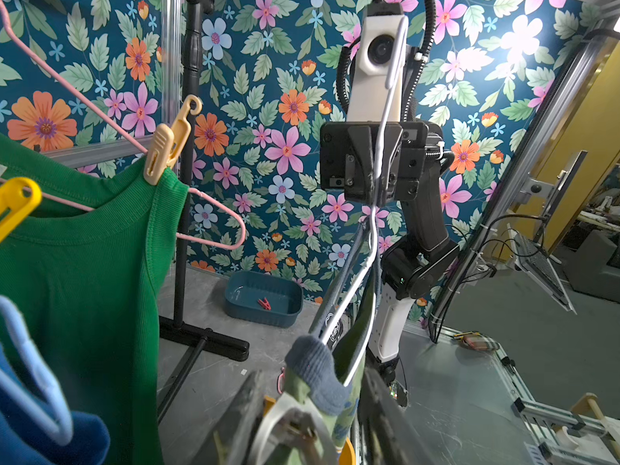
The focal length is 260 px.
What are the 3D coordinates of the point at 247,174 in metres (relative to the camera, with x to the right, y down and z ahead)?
(-0.210, -0.183, 0.892)

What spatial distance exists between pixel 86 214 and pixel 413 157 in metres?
0.313

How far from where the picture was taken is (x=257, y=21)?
0.719 m

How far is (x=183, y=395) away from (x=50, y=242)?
0.489 meters

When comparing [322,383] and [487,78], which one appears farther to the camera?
[487,78]

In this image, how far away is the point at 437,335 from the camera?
95.7 cm

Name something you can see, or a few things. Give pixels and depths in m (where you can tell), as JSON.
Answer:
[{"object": "white clothespin", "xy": [291, 429], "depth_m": 0.071}, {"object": "grey-trimmed strap", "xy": [316, 364]}, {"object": "tan clothespin", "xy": [167, 147], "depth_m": 0.206}]

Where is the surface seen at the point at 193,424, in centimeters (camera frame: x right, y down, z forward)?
(-24.5, 38.0, 56.2)

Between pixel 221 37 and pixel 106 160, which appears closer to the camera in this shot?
pixel 106 160

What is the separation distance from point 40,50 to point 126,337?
0.512 meters

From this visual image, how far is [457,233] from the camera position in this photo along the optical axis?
86.7 cm

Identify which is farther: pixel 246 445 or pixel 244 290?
pixel 244 290

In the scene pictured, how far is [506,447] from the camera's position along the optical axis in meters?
0.674

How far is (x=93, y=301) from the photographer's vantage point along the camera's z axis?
281mm

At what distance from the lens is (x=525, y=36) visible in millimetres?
642

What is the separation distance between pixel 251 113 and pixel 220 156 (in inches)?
6.62

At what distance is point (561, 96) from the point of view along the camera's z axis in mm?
660

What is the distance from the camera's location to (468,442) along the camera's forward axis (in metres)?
0.661
